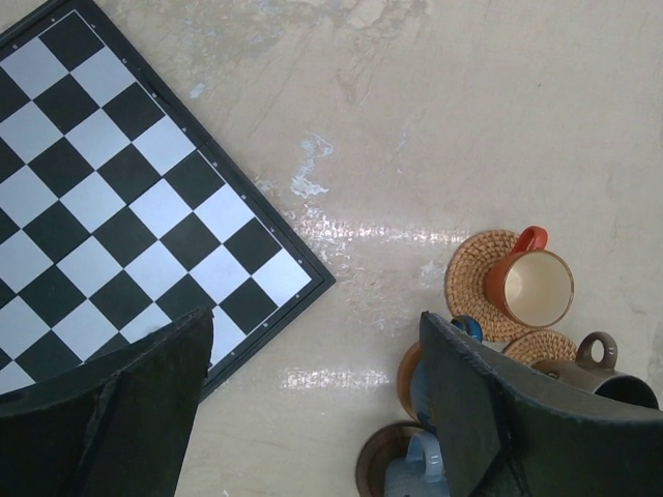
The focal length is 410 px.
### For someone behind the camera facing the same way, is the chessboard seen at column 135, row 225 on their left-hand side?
yes

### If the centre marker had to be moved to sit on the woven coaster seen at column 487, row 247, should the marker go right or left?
right

